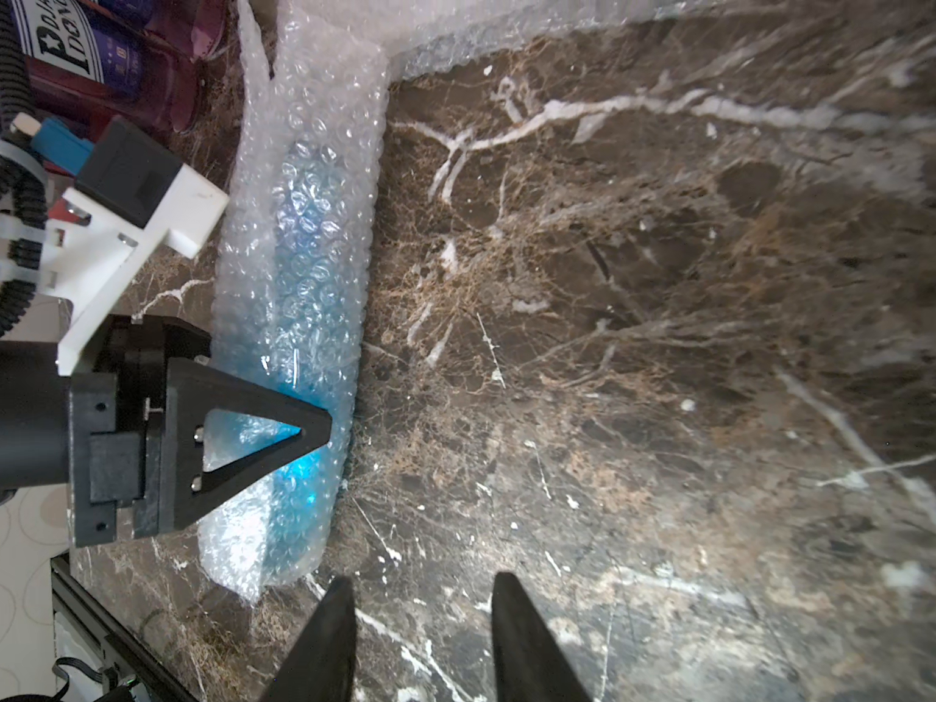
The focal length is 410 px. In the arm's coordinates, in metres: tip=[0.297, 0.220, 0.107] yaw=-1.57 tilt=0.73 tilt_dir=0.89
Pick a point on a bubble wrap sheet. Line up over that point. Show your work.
Bubble wrap sheet: at (297, 234)
Going straight down, the gripper lands at: (555, 486)
Gap right in the picture ≈ -0.106 m
Gap up in the picture ≈ 0.104 m
Picture right, in the arm's axes = (cos(yaw), sin(yaw)) = (cos(-1.57), sin(-1.57)) = (0.001, -1.000)
Picture up, in the arm's axes = (-sin(yaw), cos(yaw)) = (1.000, 0.001)
Move = gap right · picture right + gap up · picture up = -0.106 · (0.001, -1.000) + 0.104 · (1.000, 0.001) = (0.104, 0.106) m
New position = tip + move = (0.297, 0.220) + (0.104, 0.106) = (0.401, 0.326) m
Length of the move = √(0.104² + 0.106²) = 0.148 m
Lined up already (within 0.02 m)? 0.148 ≥ 0.02, so no
